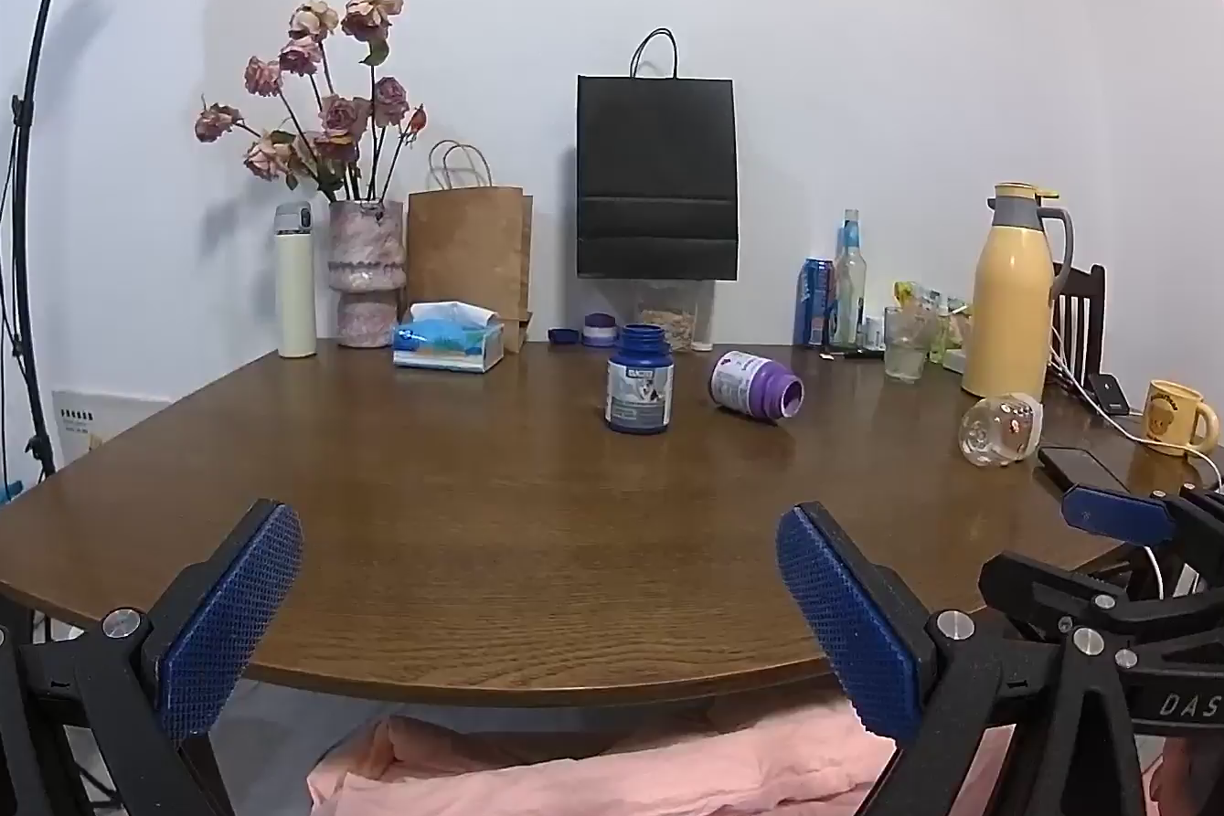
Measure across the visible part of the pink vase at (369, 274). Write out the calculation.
Actual span ≈ 12.5 cm
Opposite edges: (328, 274), (405, 274)
Span in the image = 405 - 328 = 77 px
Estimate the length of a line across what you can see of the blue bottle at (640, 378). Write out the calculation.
Actual span ≈ 6.0 cm
Opposite edges: (608, 376), (672, 381)
Span in the image = sqrt((672 - 608)^2 + (381 - 376)^2) = 64 px
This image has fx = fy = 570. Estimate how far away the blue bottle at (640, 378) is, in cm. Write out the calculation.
Depth = focal length * actual span / span in the image = 570 * 6.0 / 64 = 53.4 cm
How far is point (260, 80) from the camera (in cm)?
72.5
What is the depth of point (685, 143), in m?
0.806
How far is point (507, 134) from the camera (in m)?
0.922
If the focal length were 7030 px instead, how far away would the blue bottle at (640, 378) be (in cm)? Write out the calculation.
Depth = focal length * actual span / span in the image = 7030 * 6.0 / 64 = 659.1 cm
